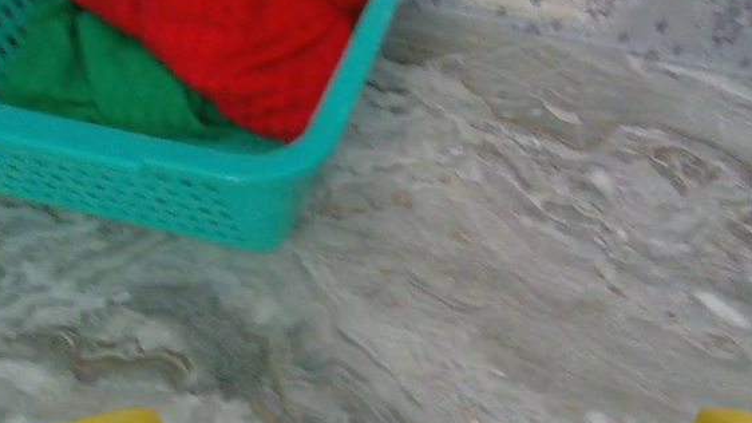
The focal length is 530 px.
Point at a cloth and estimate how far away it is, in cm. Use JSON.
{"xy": [78, 67], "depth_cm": 31.3}
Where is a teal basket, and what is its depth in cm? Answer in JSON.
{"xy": [234, 174], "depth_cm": 18.7}
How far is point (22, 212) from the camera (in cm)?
29.0
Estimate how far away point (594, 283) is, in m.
0.307
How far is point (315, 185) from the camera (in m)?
0.327
